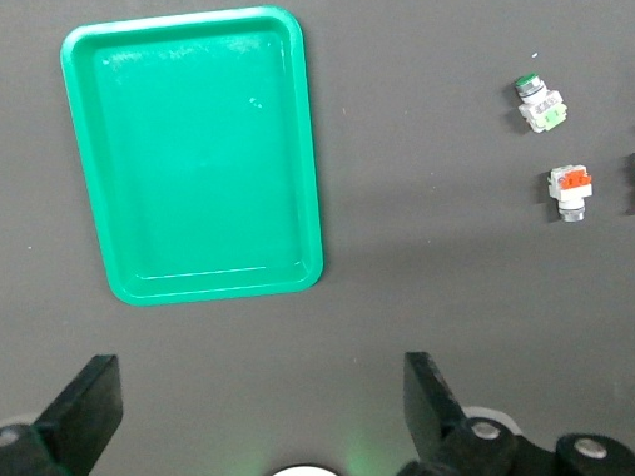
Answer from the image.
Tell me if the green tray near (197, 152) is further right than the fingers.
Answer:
No
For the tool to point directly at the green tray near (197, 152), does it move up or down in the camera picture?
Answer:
up
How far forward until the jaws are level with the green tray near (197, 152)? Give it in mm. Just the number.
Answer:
419
